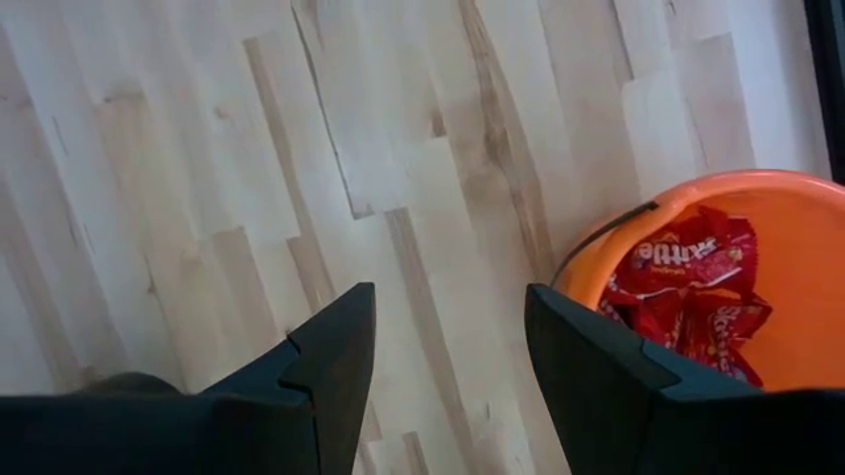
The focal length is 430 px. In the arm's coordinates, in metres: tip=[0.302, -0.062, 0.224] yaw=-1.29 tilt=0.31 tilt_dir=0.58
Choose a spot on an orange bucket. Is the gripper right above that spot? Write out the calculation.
Orange bucket: at (790, 203)
Where the gripper would land: (462, 238)
Offset right in the image ≈ 0.162 m
Offset up in the image ≈ 0.028 m
Image right, in the arm's axes = (cos(yaw), sin(yaw)) = (cos(-1.29), sin(-1.29)) = (0.277, -0.961)
Image up, in the arm's axes = (-sin(yaw), cos(yaw)) = (0.961, 0.277)
Move = offset right × image right + offset up × image up = 0.162 × (0.277, -0.961) + 0.028 × (0.961, 0.277) = (0.072, -0.148) m
New position = tip + move = (0.302, -0.062) + (0.072, -0.148) = (0.374, -0.210) m
Length of the move = √(0.072² + (-0.148)²) = 0.165 m
Lined up (within 0.02 m)? 0.165 ≥ 0.02, so no
